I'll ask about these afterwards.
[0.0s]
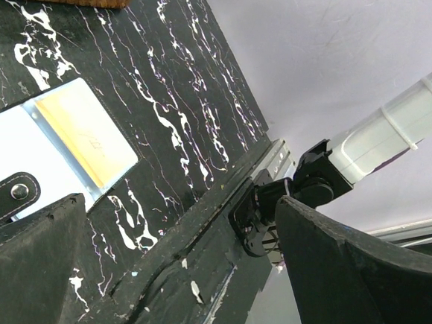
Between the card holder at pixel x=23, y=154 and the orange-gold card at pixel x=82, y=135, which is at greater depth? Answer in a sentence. I'd go with the orange-gold card.
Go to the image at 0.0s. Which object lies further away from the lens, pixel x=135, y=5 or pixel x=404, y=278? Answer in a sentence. Pixel x=135, y=5 is the more distant one.
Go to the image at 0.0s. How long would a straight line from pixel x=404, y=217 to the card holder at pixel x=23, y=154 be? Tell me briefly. 30.4in or so.
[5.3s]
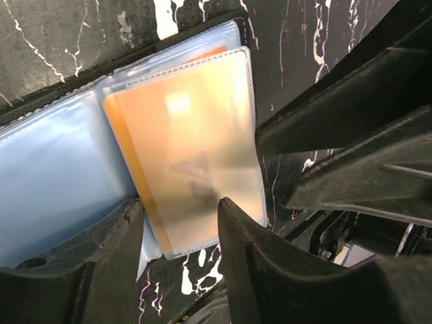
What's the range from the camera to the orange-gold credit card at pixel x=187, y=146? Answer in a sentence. The depth is 5.1in.
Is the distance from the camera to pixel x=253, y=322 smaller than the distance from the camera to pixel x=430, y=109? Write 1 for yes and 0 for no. 1
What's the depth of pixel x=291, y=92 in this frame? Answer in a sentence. I'd estimate 8.9in.
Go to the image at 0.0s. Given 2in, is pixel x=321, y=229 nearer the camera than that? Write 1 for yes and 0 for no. 0
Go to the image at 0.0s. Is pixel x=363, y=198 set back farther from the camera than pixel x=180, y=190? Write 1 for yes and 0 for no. 1
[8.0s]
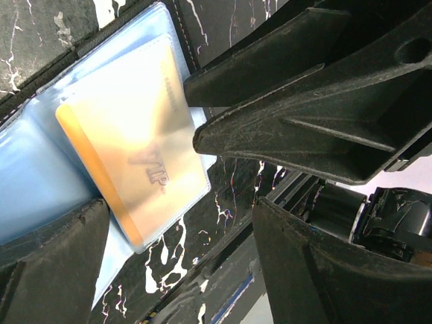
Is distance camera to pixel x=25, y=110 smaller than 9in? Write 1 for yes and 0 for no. 1
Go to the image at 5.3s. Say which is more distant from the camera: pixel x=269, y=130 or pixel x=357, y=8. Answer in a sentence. Pixel x=357, y=8 is further away.
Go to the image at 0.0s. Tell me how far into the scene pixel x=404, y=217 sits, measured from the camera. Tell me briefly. Estimated at 29.4in.
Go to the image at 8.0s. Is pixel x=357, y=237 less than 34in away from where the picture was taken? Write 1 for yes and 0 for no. 1
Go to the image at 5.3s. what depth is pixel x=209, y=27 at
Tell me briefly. Depth: 5.8in.
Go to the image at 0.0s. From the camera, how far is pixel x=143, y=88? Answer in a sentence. I'd estimate 15.3in.
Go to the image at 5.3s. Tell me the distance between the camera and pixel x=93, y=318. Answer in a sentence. I'd say 2.7in.
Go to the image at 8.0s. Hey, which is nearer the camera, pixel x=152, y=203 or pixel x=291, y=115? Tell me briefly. Looks like pixel x=291, y=115.
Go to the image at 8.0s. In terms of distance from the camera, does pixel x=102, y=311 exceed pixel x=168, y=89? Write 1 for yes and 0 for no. 1
